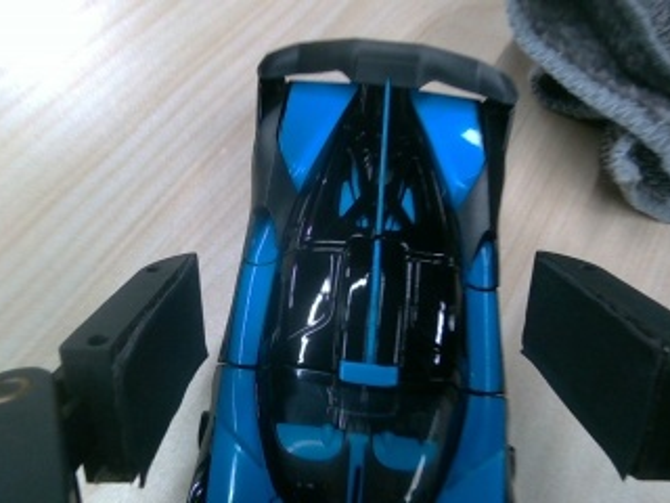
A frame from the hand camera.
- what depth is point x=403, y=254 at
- 4.2 inches
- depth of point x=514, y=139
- 6.1 inches
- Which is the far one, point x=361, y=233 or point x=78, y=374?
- point x=361, y=233
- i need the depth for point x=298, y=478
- 3.6 inches
